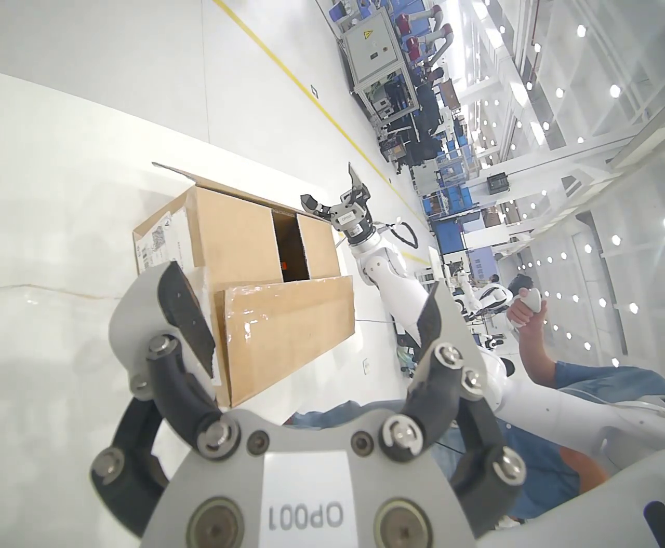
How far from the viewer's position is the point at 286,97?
2.138 m

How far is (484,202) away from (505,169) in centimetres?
92.7

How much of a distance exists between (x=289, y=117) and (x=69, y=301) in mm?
2275

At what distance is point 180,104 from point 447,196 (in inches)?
264.27

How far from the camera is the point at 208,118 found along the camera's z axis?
1.348m

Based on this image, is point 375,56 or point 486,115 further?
point 486,115

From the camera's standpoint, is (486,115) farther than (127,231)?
Yes

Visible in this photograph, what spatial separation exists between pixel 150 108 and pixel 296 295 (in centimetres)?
127.1

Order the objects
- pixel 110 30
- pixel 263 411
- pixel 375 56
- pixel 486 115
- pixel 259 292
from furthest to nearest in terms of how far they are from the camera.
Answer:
1. pixel 486 115
2. pixel 375 56
3. pixel 110 30
4. pixel 263 411
5. pixel 259 292

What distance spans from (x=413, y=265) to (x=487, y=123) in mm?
4739

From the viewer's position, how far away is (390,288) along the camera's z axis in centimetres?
53.2

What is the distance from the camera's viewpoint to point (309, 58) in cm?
281.1

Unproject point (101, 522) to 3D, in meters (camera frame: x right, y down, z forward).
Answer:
(-0.239, 0.281, 0.240)

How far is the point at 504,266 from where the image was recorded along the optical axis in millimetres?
7022

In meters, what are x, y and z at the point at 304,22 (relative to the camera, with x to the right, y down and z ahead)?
(-0.146, -3.112, 2.942)

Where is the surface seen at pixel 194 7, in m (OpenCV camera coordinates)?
(-0.751, -1.625, 1.395)

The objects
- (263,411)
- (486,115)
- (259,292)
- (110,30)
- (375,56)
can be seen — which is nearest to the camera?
(259,292)

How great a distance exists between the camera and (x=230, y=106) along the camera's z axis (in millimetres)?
1518

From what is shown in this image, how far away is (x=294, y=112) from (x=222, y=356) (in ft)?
8.075

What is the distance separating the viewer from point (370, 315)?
2.707m

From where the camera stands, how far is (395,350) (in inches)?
121.34

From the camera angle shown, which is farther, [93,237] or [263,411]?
[263,411]

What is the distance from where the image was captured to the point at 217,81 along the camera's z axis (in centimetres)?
145.9
